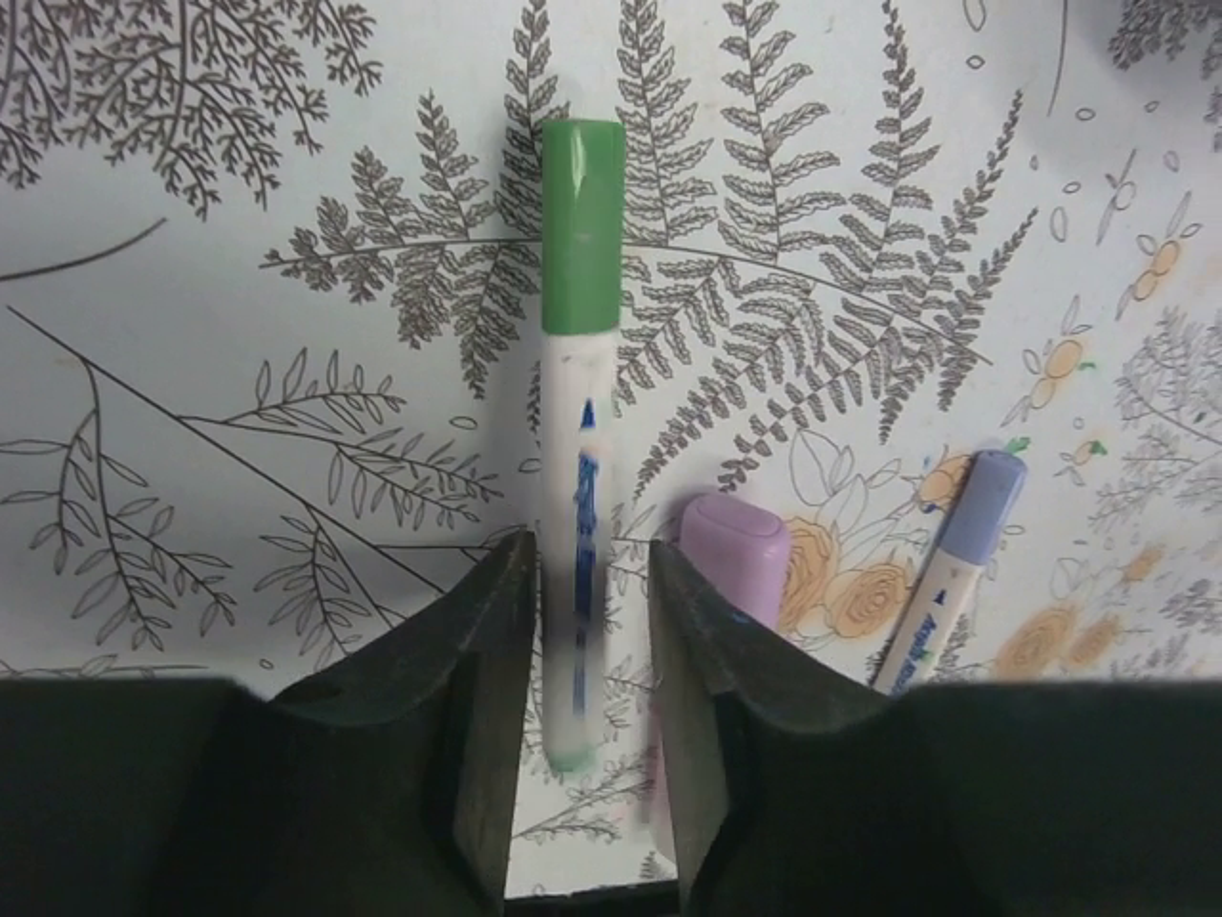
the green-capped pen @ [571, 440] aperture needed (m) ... 0.011
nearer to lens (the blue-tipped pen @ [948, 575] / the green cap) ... green cap
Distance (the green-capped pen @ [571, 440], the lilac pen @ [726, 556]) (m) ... 0.052
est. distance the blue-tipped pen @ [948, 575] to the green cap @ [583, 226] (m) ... 0.158
